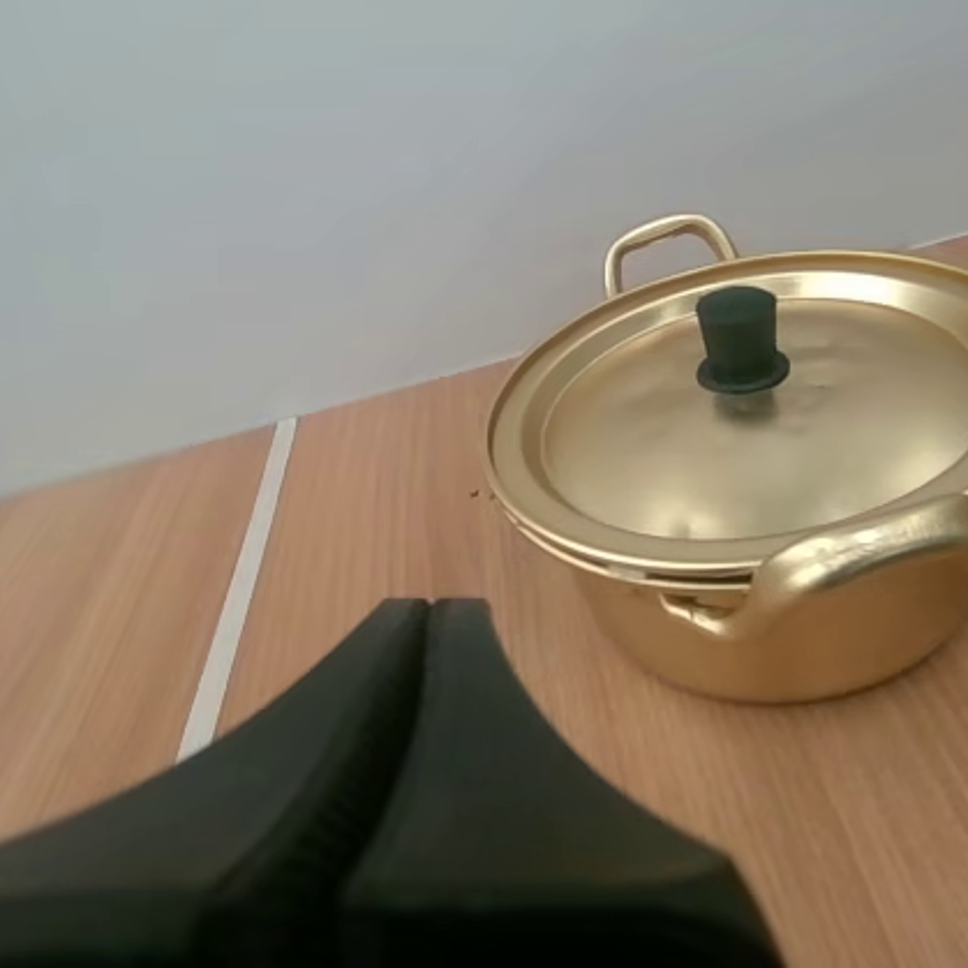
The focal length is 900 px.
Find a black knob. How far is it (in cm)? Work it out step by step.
Location: (742, 340)
Endpoints: (740, 284), (744, 393)
Span in the image = sqrt((744 - 740)^2 + (393 - 284)^2) = 109 px
Actual span: about 3.3 cm
Distance from the camera = focal length * actual span / span in the image = 900 * 3.3 / 109 = 27.2 cm
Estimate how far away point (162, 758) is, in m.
0.31
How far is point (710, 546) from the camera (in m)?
0.22
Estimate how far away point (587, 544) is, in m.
0.23
